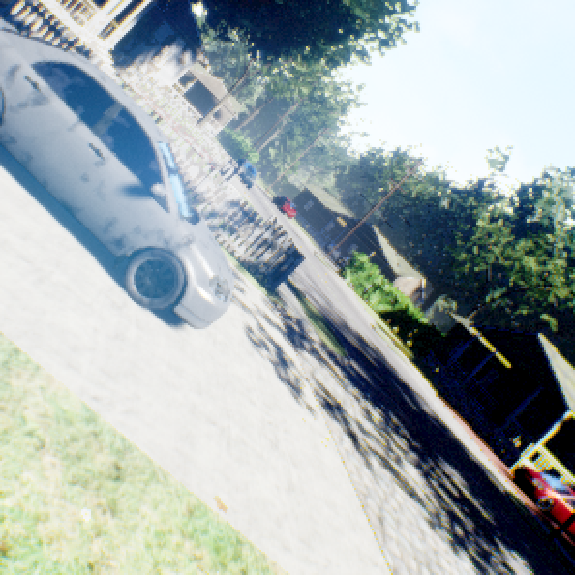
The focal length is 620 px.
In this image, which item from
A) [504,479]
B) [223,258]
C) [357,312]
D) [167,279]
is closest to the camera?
[167,279]

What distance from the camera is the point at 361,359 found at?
69.9ft

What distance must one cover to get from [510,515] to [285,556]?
16623 millimetres

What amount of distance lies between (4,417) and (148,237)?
359 cm

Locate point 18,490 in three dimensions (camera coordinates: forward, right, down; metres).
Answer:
(3.71, -1.51, 1.09)

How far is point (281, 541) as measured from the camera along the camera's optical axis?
6.09 metres

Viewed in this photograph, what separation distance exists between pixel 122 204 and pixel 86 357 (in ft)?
7.68

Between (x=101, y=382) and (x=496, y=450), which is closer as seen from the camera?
(x=101, y=382)

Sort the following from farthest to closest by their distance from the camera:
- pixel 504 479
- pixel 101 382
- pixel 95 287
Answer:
pixel 504 479
pixel 95 287
pixel 101 382

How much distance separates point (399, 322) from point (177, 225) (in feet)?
168

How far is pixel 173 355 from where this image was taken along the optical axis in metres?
7.29

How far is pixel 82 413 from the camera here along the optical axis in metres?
4.82

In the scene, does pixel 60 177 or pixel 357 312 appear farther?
pixel 357 312

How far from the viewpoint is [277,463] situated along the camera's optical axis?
7485 mm

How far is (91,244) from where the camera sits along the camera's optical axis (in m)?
7.81

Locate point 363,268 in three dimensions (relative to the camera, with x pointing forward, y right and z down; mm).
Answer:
(54707, 6389, -2065)

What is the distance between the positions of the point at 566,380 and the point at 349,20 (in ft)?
77.0

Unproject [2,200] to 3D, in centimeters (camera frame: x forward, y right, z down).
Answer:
(650, -308, -95)

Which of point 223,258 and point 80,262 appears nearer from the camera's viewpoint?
point 80,262

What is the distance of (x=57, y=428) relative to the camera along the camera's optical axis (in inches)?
174

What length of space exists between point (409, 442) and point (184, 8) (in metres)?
33.2

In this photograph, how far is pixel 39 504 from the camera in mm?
3776

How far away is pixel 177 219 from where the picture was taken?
24.3ft
